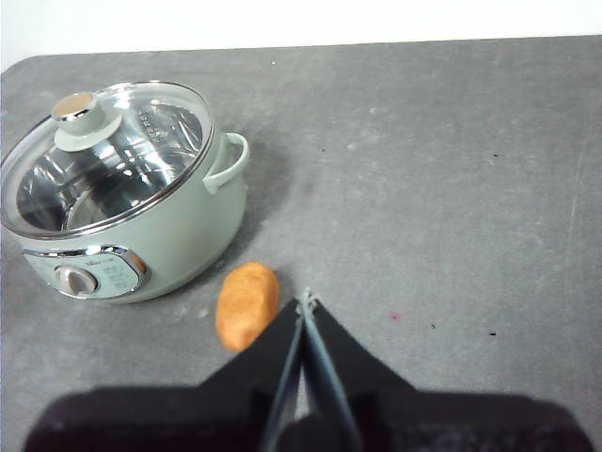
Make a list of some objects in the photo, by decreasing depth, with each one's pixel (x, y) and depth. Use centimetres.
- light green electric pot: [127, 192], 55.5 cm
- orange bread roll: [248, 297], 40.1 cm

